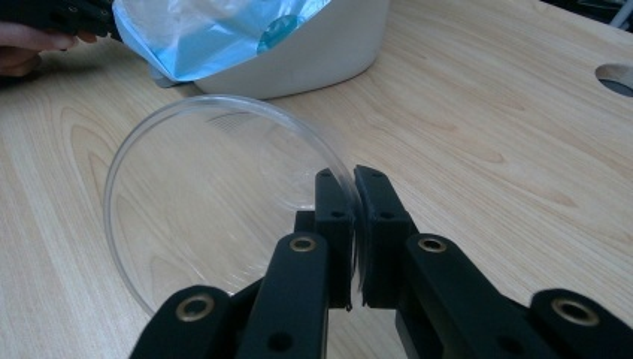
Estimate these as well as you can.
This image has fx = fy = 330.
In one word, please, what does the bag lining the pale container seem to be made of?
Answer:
Plastic
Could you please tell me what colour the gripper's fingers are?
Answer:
Black
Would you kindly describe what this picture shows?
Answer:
A black gripper holds a clear round plastic item above a light wood-grain table, with a pale container lined with a bluish plastic bag behind it and part of a hand at the upper left.
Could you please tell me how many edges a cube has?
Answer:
Twelve edges
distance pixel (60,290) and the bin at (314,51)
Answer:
approx. 225 mm
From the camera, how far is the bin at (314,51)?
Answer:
approx. 249 mm
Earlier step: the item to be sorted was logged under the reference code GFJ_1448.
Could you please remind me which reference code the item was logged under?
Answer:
GFJ_1448
